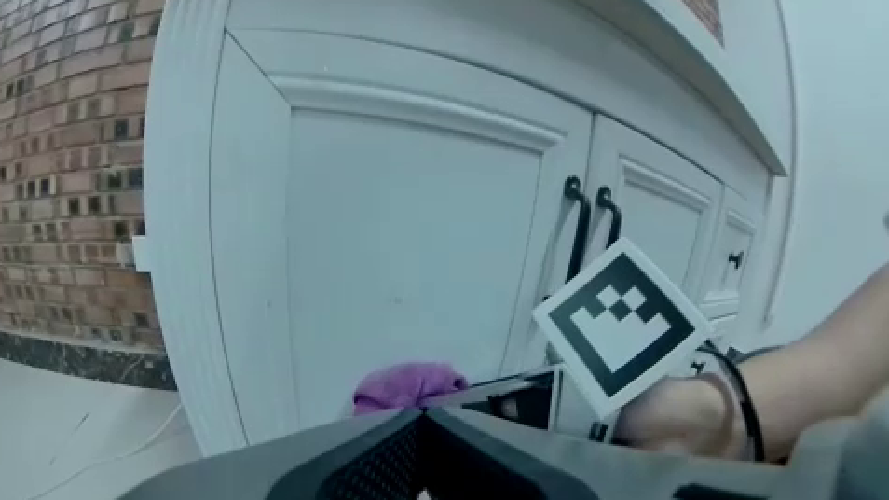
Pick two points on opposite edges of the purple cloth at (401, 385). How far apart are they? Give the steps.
True size ≈ 8.4 cm
Endpoints: (355, 393), (460, 376)
Size in the image = sqrt((460 - 355)^2 + (393 - 376)^2) = 106 px
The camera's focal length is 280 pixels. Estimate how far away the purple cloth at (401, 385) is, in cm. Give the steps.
Distance from the camera = focal length * true size / size in the image = 280 * 8.4 / 106 = 22.2 cm
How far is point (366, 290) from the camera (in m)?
0.201
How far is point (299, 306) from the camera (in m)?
0.191
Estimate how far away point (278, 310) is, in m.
0.184
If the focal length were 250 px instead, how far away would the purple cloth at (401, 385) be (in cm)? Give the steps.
Distance from the camera = focal length * true size / size in the image = 250 * 8.4 / 106 = 19.8 cm
